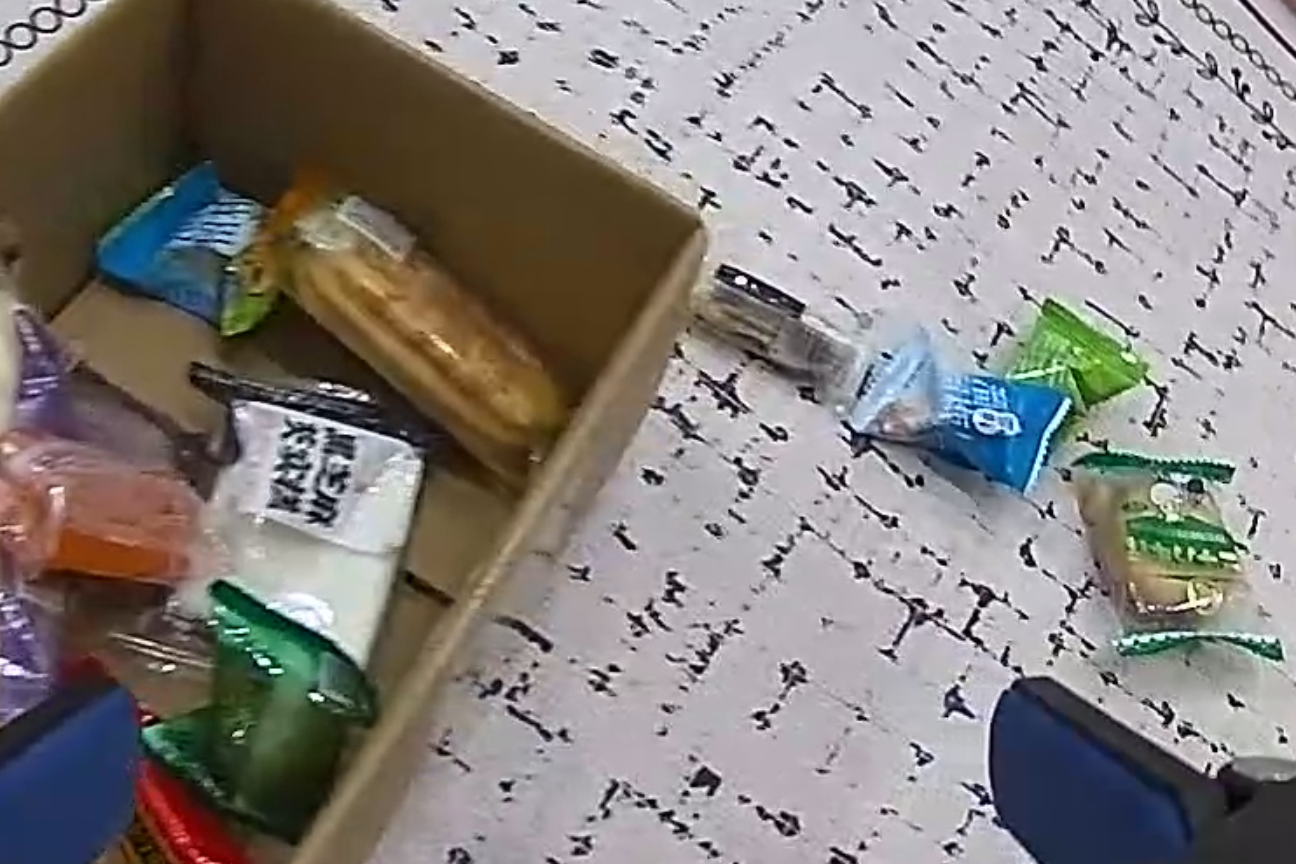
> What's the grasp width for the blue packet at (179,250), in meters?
Roughly 0.038 meters.
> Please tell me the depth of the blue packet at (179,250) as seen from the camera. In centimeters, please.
Depth: 34.7 centimeters.
